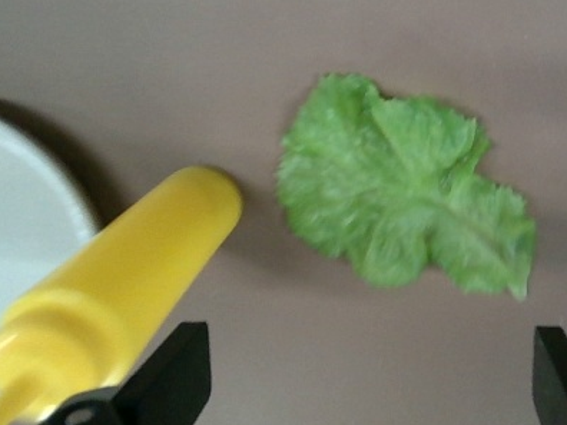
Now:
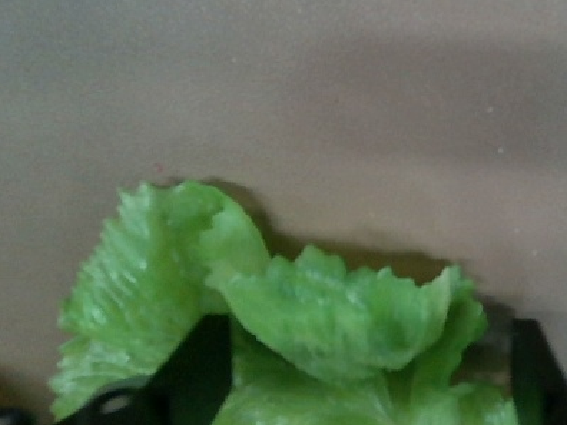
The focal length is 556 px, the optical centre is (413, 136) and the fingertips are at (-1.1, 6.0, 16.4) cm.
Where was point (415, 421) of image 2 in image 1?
[453, 196]
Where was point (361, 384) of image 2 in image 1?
[430, 176]
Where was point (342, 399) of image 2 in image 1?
[420, 186]
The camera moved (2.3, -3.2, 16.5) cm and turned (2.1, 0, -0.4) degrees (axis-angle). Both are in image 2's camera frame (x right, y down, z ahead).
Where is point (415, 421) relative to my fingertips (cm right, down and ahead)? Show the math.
Same point in image 1: (453, 196)
Lens distortion: small
With the camera's turn undone = (453, 196) rotated by (-2.1, 0, 0.4) degrees = (453, 217)
Parallax in y = 217 − 421 = -204 px
Pixels from centre = 217 − 136 = 81 px
Depth = (focal length × move down − pixels from centre × move ahead) / parallax = (556 × (-3.2) − 81 × 16.5) / (-204) = (-1779.2 − 1336.5) / (-204) = -3115.7 / (-204) = 15.3 cm
Right of the camera = (x − centre x) × depth / focal length = (415 − 413) × 15.3 / 556 = 0.1 cm
Down from the camera = (y − centre y) × depth / focal length = (421 − 136) × 15.3 / 556 = 7.8 cm
Offset = (right, down, depth) − fingertips = (0.1, 7.8, 15.3) − (-1.1, 6.0, 16.4) = (1.2, 1.8, -1.1) cm
Between the fingers? no
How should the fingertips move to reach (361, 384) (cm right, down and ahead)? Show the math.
Same point in image 1: (430, 176)
Lens distortion: small
With the camera's turn undone = (430, 176) rotated by (-2.1, 0, 0.4) degrees = (430, 197)
Parallax in y = 197 − 384 = -187 px
Pixels from centre = 197 − 136 = 61 px
Depth = (focal length × move down − pixels from centre × move ahead) / parallax = (556 × (-3.2) − 61 × 16.5) / (-187) = (-1779.2 − 1006.5) / (-187) = -2785.7 / (-187) = 14.9 cm
Right of the camera = (x − centre x) × depth / focal length = (361 − 413) × 14.9 / 556 = -1.4 cm
Down from the camera = (y − centre y) × depth / focal length = (384 − 136) × 14.9 / 556 = 6.6 cm
Offset = (right, down, depth) − fingertips = (-1.4, 6.6, 14.9) − (-1.1, 6.0, 16.4) = (-0.3, 0.6, -1.5) cm
Between the fingers? yes
